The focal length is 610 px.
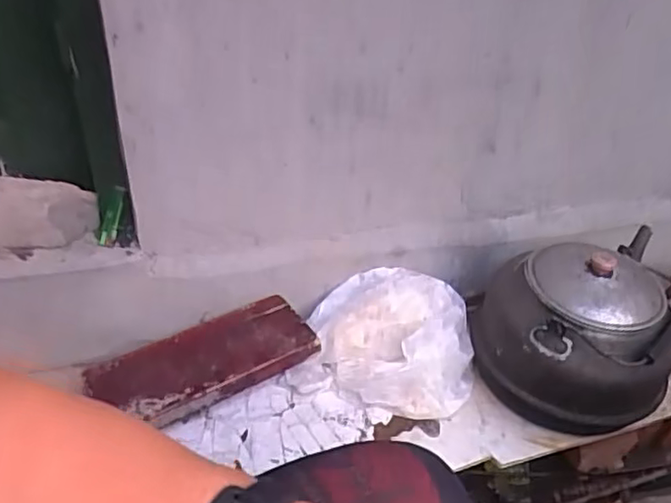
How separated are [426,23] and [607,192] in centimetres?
48.1

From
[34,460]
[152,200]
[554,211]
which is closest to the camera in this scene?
[34,460]

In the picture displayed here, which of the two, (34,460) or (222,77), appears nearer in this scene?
(34,460)

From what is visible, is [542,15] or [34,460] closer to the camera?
[34,460]

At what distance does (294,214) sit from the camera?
2.795 ft

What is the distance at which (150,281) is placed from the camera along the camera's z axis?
82.3cm

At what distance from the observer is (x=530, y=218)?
0.99 meters

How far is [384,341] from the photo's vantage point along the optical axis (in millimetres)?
843

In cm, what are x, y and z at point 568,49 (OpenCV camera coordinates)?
(33.1, -28.7, 85.0)

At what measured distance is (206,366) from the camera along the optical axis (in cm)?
78.3

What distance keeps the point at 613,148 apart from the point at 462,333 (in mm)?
409

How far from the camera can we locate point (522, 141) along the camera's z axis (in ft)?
3.02

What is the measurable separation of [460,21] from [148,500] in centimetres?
66.8

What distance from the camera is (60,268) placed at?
0.78 m

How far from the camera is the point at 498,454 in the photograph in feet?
2.52

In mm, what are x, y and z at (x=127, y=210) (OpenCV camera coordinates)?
(-271, -53, 814)

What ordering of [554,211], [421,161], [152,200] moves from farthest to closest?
[554,211]
[421,161]
[152,200]

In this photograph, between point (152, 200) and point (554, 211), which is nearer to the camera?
point (152, 200)

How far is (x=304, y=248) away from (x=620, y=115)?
547 millimetres

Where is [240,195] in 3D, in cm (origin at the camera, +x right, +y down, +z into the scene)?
(-12.4, -7.4, 81.6)

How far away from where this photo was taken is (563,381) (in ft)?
2.42

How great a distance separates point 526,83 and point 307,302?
1.468ft

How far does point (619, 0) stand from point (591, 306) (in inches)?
16.62
